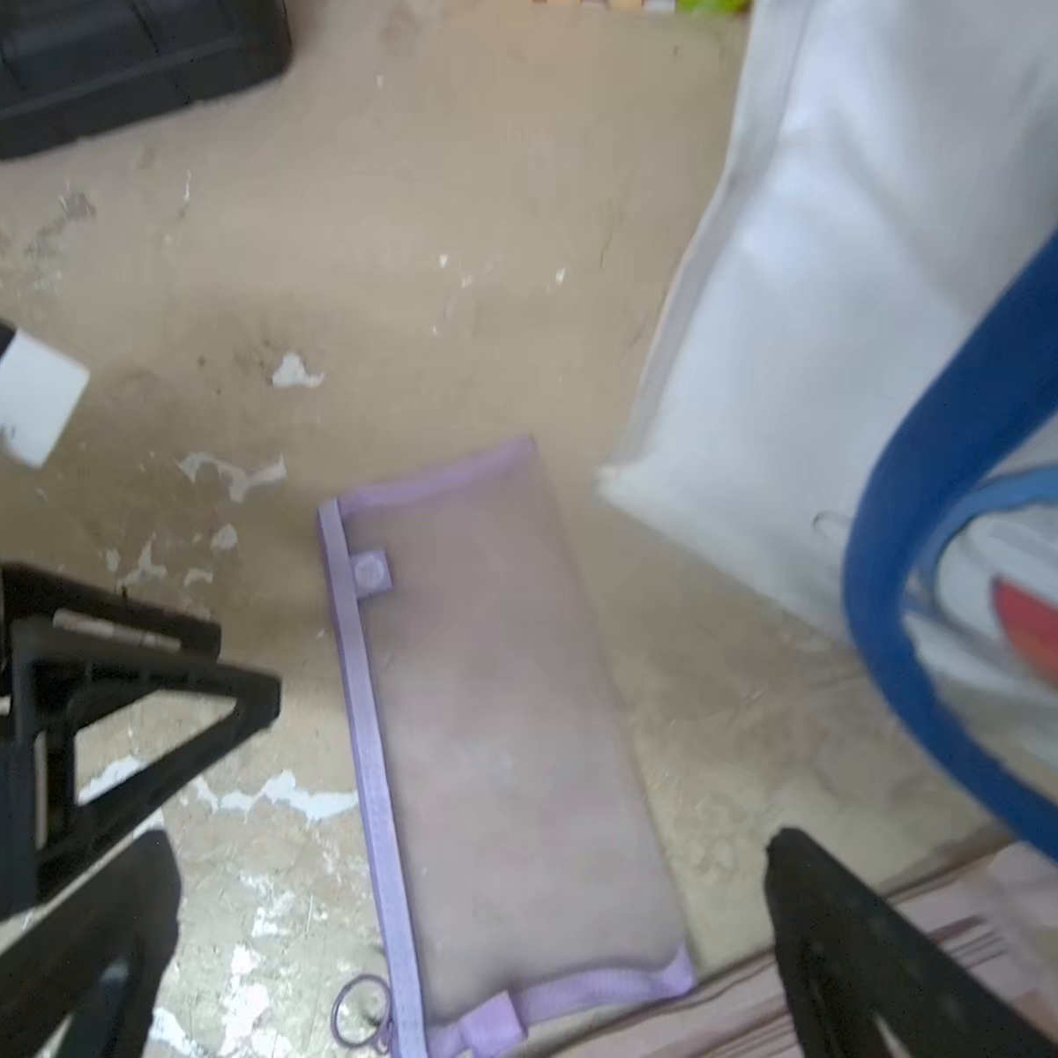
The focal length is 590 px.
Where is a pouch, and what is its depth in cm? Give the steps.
Pixel: (505, 733)
Opposite edges: (357, 793), (624, 715)
Size in pixels = √((624 - 357)² + (793 - 715)²) = 278 px
Real size ≈ 12.1 cm
Distance from the camera = focal length × real size / size in pixels = 590 × 12.1 / 278 = 25.7 cm
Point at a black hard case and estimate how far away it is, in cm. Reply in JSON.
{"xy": [93, 64], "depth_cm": 38.9}
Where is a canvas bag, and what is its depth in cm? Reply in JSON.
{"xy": [816, 320], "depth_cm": 14.6}
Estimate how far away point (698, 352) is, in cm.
18.7
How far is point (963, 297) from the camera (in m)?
0.114
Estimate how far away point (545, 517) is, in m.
0.295
